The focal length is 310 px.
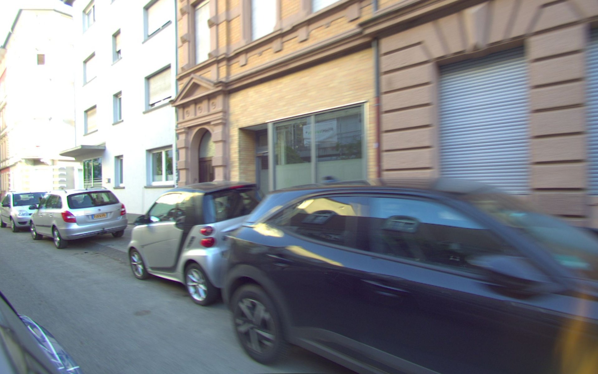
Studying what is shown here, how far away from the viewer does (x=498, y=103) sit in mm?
4615

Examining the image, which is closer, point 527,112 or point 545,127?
point 545,127

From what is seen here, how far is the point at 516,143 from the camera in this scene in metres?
4.49

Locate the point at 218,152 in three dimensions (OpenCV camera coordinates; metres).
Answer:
(-2.16, -0.93, 8.82)

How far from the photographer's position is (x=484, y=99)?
4762mm

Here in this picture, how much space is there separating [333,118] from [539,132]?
3962 millimetres

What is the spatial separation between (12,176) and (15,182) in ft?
7.97

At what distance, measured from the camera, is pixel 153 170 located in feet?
40.9

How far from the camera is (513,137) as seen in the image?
14.7ft

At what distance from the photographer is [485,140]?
4.73 meters

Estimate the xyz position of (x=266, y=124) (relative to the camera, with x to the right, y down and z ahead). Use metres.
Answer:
(-0.72, -1.54, 7.98)

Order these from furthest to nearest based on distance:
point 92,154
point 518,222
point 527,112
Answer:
1. point 92,154
2. point 527,112
3. point 518,222

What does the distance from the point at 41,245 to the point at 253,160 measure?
6.46 meters

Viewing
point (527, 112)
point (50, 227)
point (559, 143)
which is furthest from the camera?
point (50, 227)

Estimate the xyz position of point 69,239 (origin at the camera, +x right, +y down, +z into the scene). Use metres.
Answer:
(-5.69, 1.31, 7.87)

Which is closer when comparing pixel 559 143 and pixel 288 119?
pixel 559 143

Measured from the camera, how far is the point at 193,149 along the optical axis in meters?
10.0

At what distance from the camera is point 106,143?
15155 millimetres

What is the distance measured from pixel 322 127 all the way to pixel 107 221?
25.9 feet

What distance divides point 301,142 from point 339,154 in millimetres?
2166

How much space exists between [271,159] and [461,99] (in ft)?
18.1

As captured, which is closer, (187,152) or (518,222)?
(518,222)

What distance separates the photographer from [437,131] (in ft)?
16.1
